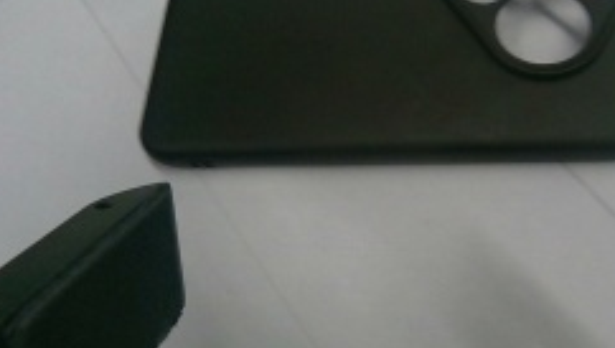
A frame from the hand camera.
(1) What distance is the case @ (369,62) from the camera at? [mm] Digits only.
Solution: 178
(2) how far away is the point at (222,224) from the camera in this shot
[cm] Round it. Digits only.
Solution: 18
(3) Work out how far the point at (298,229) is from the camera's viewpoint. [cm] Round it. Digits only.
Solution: 18
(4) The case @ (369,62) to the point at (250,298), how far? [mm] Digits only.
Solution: 83
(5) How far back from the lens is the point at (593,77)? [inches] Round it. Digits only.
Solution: 6
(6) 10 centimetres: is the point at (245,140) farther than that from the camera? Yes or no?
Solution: Yes.
